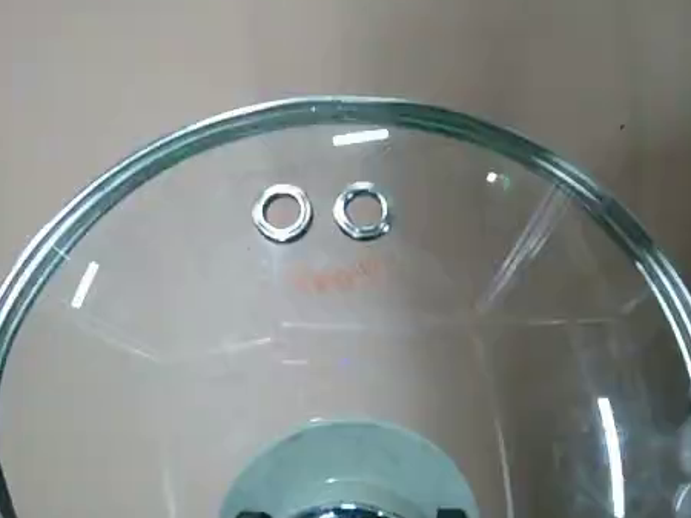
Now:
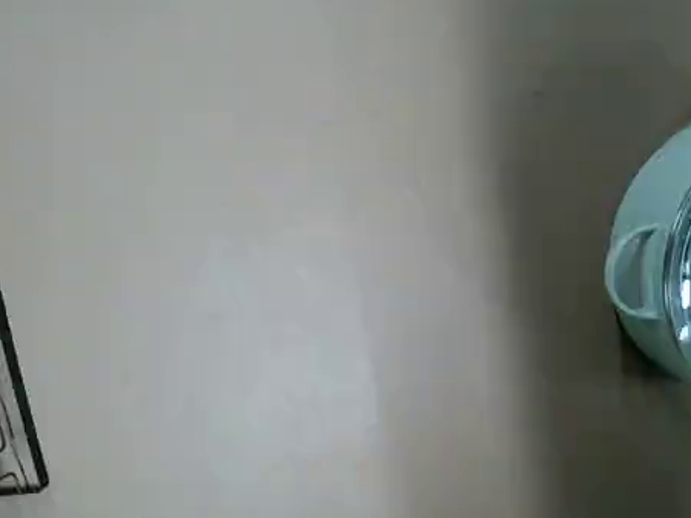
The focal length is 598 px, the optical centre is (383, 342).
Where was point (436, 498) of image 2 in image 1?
out of view
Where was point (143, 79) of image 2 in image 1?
[149, 93]
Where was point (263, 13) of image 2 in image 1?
[302, 17]
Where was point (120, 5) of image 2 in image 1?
[119, 0]
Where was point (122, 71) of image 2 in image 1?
[121, 83]
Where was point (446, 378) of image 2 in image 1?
hidden
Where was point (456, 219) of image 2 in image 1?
hidden
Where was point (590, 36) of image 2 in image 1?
[685, 61]
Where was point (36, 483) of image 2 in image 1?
out of view
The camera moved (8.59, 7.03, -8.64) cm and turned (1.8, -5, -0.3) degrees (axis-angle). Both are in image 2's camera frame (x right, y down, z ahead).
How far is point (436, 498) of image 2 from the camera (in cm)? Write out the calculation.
Match in image 1: out of view, so can't triangulate
Estimated depth ≈ 61.8 cm
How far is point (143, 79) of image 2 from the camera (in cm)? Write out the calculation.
Match in image 1: (149, 93)
Lens distortion: small
With the camera's turn undone = (149, 93) rotated by (-1.8, 5, 0.3) degrees = (211, 121)
Shift in x = 211 - 143 = 68 px
Pixels from centre = 211 - 383 = -172 px
Depth = (focal length · move right - pixels from centre · move ahead) / shift = (598 · 8.59 - (-172) · (-8.64)) / 68 = (5136.82 - 1486.08) / 68 = 3650.74 / 68 = 53.7 cm
